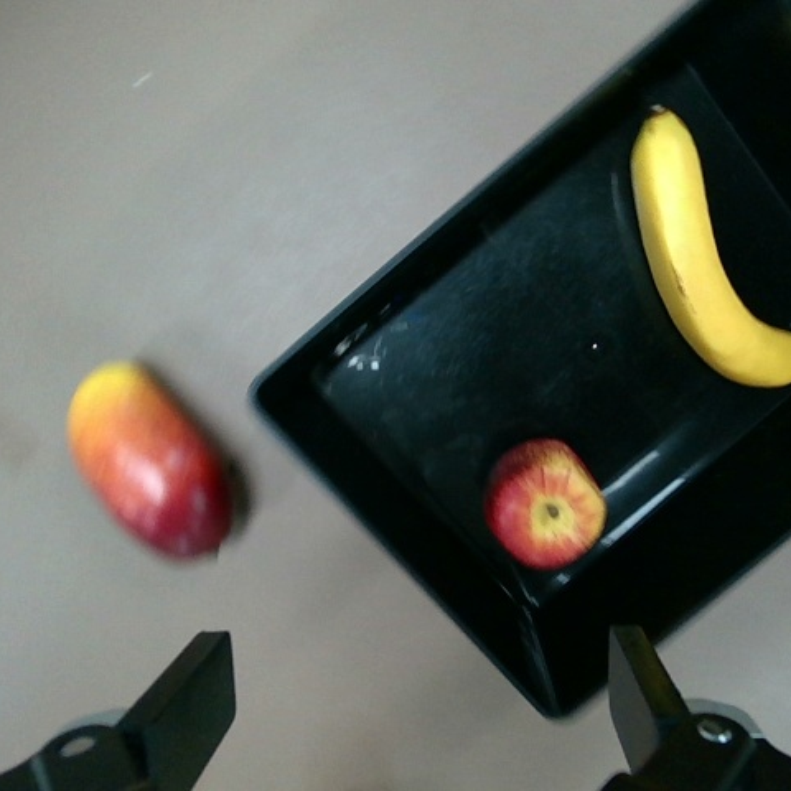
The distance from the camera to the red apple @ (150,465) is 0.343 m.
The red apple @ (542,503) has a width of 0.070 m.
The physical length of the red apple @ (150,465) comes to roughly 0.116 m.
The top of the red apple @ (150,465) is 0.053 m above the tabletop.
